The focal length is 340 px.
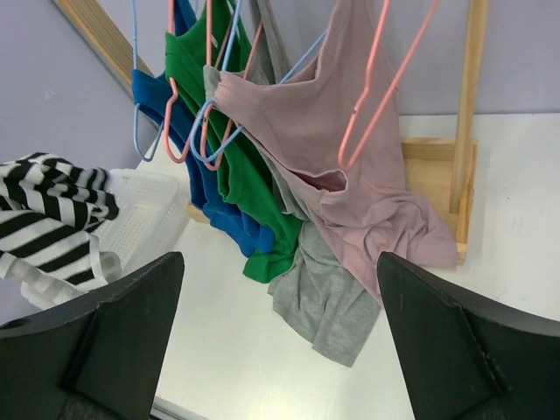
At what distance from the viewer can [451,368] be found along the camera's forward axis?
0.085 m

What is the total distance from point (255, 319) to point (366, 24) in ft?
1.665

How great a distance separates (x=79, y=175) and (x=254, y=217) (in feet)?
0.970

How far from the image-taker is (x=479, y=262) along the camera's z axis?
0.559 metres

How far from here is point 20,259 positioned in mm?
497

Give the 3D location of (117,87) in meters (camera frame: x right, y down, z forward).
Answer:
(-0.480, -0.367, 0.983)

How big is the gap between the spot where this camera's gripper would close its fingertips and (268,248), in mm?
490

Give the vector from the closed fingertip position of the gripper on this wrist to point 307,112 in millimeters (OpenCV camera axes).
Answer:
(30, -140, 258)

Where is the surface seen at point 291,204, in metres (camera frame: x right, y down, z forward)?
(0.013, -0.015, 0.534)

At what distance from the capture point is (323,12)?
644 millimetres

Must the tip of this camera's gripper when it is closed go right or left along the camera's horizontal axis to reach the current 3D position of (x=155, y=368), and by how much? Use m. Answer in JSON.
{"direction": "left", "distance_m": 0.042}

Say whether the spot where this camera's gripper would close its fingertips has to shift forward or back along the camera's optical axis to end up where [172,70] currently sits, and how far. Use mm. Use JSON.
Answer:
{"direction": "forward", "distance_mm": 189}

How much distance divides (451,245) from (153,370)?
1.707 ft

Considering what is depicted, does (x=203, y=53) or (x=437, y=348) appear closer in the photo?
(x=437, y=348)

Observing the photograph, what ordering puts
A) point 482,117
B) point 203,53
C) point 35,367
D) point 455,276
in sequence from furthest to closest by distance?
point 482,117 → point 455,276 → point 203,53 → point 35,367

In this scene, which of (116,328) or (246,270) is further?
(246,270)

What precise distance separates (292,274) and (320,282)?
0.053 metres

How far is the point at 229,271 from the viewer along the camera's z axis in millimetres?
706

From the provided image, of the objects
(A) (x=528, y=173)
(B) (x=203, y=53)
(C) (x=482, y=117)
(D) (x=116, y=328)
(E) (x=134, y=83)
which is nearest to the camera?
(D) (x=116, y=328)

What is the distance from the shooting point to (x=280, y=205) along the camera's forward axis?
0.543 metres

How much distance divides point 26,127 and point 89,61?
0.247 m

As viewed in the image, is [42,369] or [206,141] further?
[206,141]

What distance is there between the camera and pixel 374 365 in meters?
0.525

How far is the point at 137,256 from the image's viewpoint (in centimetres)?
68.8

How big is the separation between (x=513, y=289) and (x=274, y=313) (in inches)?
15.36

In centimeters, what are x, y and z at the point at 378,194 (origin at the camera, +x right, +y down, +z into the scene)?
(16.5, -3.3, 59.7)

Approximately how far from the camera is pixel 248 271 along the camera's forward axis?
67.7 cm
